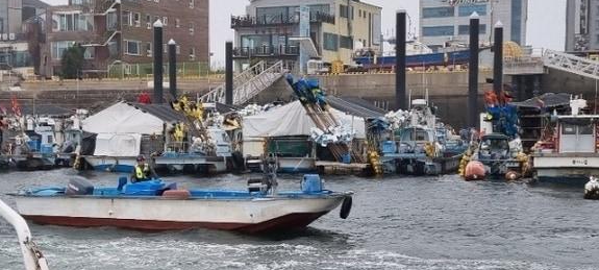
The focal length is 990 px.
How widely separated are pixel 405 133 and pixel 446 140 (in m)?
2.02

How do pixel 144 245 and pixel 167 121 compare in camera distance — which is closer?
pixel 144 245

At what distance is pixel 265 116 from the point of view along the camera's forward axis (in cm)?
4005

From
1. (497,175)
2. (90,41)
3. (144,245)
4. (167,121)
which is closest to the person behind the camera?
(144,245)

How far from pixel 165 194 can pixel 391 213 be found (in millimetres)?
6784

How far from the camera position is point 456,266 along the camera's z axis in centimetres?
1657

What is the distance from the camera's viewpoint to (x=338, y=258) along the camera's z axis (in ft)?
57.4

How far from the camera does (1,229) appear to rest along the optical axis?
848 inches

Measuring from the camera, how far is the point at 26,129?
4805 cm

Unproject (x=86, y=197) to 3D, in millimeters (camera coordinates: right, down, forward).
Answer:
(-4547, 1326, 20938)

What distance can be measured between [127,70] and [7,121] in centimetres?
2179

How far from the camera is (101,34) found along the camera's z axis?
2896 inches

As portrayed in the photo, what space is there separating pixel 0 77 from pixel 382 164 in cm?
3839

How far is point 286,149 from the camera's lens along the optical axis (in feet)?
129

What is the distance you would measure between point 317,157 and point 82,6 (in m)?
41.7

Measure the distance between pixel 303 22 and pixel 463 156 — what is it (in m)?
37.9

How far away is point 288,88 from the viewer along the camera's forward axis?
6103 cm

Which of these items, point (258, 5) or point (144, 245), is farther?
point (258, 5)

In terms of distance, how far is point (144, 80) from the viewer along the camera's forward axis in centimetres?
6501

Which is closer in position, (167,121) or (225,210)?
(225,210)

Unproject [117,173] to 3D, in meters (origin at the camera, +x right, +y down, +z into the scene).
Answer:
(-7.47, 1.56, 40.26)

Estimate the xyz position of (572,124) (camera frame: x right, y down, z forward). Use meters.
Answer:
(8.89, -0.30, 34.14)

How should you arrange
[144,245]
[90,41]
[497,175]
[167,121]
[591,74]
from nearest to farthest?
1. [144,245]
2. [497,175]
3. [167,121]
4. [591,74]
5. [90,41]
